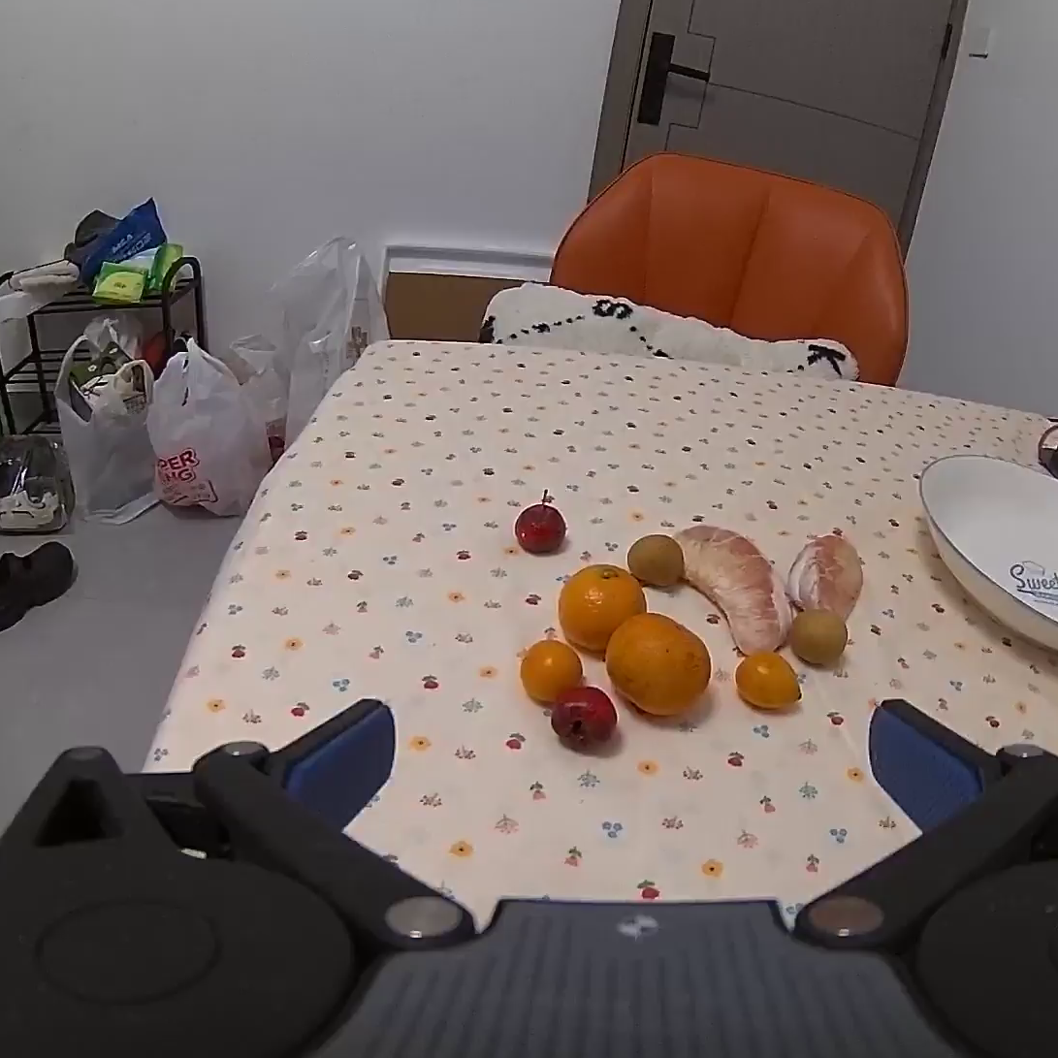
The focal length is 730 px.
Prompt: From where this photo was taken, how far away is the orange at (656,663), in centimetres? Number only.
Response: 28.1

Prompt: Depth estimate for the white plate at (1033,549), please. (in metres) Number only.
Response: 0.459

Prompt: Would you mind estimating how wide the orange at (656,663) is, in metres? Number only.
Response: 0.043

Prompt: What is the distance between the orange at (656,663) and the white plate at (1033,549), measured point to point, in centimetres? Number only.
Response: 32.8

